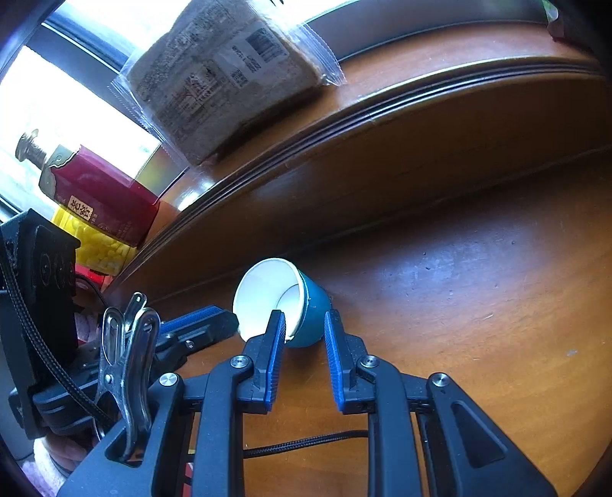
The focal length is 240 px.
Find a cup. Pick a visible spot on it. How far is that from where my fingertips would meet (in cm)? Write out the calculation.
Where the fingertips would meet: pixel (308, 321), depth ≈ 12.9 cm
Cup: pixel (272, 285), depth ≈ 18.4 cm
Forward = object depth - fingertip depth = 18.4 - 12.9 = 5.5 cm
Right of the fingertips ≈ -2.8 cm
Down from the fingertips ≈ -1.3 cm
Total distance = √(forward² + right² + down²) = √(5.5² + (-2.8)² + (-1.3)²) = 6.3 cm
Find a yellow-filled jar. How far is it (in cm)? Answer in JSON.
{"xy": [115, 256], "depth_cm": 27.8}
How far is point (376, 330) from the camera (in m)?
0.149
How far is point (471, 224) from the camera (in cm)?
13.4
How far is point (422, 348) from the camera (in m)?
0.126
